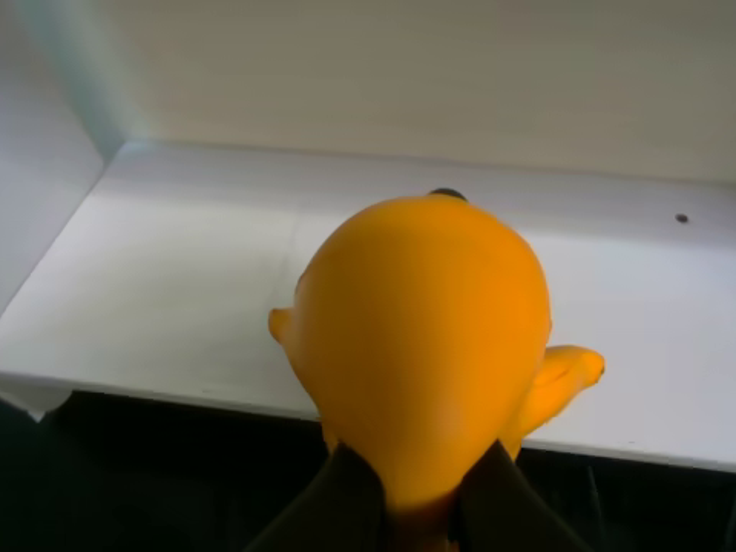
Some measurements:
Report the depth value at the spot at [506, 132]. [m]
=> 0.319 metres
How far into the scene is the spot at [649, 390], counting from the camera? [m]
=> 0.243 metres
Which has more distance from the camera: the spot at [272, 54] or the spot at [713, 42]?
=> the spot at [272, 54]
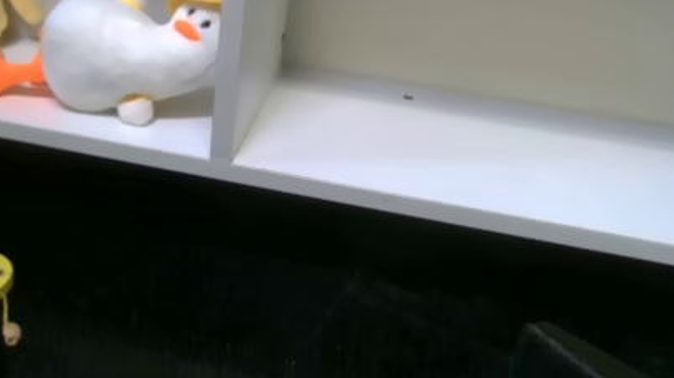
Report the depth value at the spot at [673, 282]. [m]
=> 0.444 metres
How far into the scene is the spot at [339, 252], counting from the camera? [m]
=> 0.402 metres
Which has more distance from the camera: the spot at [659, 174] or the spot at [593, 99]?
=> the spot at [593, 99]
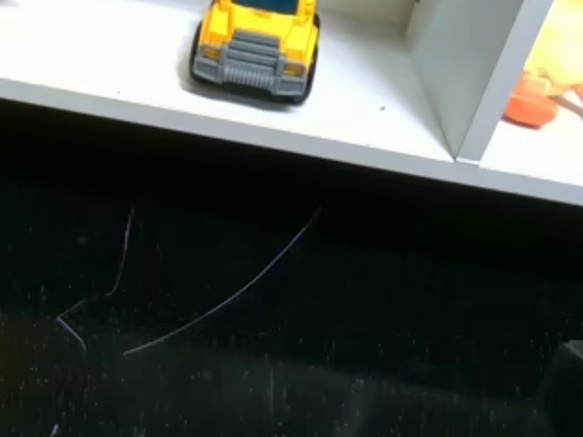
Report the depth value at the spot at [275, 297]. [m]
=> 0.343 metres
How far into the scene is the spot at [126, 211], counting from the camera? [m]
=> 0.374 metres
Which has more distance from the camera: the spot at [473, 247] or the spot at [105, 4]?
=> the spot at [473, 247]
